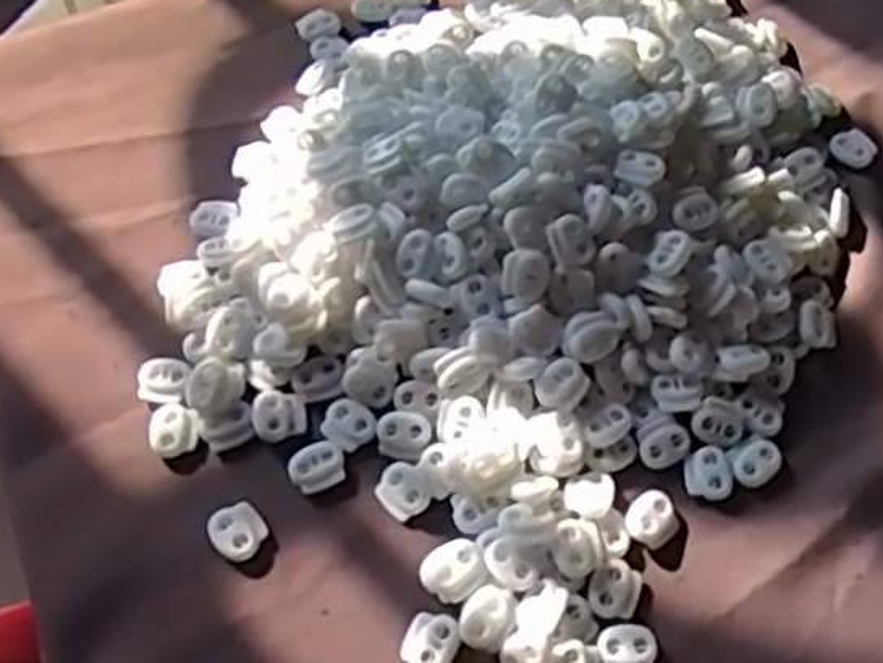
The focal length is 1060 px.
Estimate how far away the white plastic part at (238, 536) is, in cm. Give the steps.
Opposite edges: (217, 510), (256, 555)
Actual span ≈ 2.3 cm
Span in pixels = √((256 - 217)² + (555 - 510)²) = 60 px
Distance from the camera = focal length × actual span / span in pixels = 1060 × 2.3 / 60 = 40.6 cm
